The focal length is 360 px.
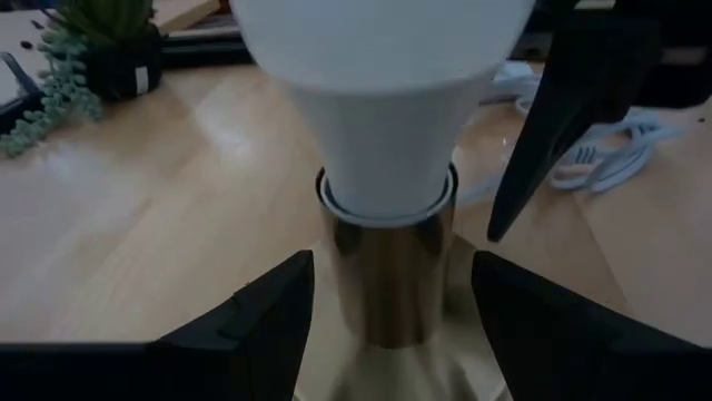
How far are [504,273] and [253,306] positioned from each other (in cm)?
5.8

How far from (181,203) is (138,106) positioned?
0.20 metres

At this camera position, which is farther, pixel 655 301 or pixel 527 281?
pixel 655 301

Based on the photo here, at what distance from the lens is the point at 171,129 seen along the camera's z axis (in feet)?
1.03

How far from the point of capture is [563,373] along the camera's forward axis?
6.6 cm

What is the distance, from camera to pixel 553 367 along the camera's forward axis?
6.9 centimetres

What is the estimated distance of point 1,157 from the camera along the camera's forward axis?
302 millimetres

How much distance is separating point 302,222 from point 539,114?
13.0 centimetres

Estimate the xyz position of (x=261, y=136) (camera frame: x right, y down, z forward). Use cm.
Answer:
(-7.7, -5.4, 28.7)

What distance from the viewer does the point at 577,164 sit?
0.22 m

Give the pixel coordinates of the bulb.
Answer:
(378, 67)

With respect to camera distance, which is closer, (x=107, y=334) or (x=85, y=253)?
(x=107, y=334)

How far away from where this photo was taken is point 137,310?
0.17 meters

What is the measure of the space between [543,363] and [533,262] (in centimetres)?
10.9

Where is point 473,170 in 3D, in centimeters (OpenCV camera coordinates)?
(7.2, -2.1, 22.8)

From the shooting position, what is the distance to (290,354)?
0.08 metres

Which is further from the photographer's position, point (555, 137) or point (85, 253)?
point (85, 253)

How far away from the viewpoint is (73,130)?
331 millimetres
